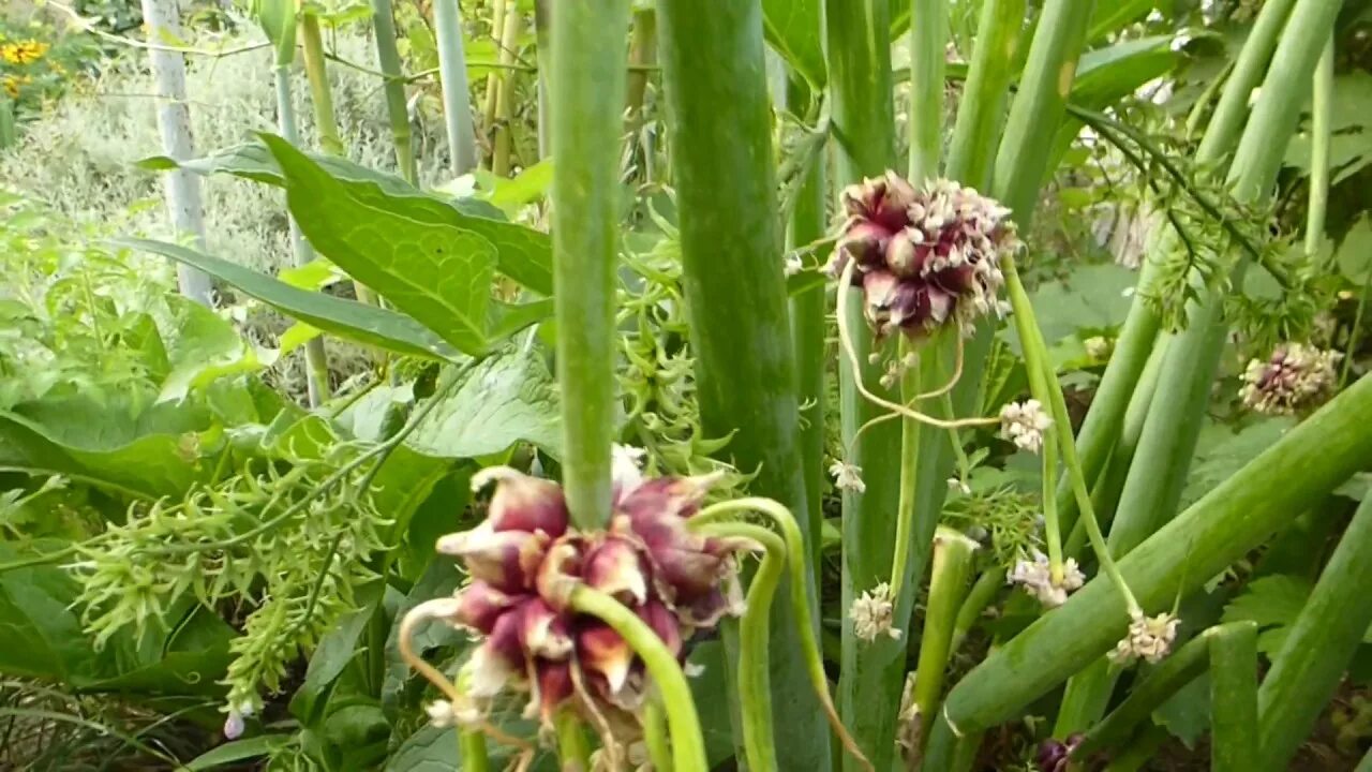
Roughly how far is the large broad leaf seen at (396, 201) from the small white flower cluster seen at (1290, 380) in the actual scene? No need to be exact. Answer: Looks like 13 inches.
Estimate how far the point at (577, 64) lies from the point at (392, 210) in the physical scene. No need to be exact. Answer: They're about 5 inches apart.
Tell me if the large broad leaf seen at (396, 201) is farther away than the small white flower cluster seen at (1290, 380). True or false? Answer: false
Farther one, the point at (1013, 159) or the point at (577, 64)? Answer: The point at (1013, 159) is deeper.
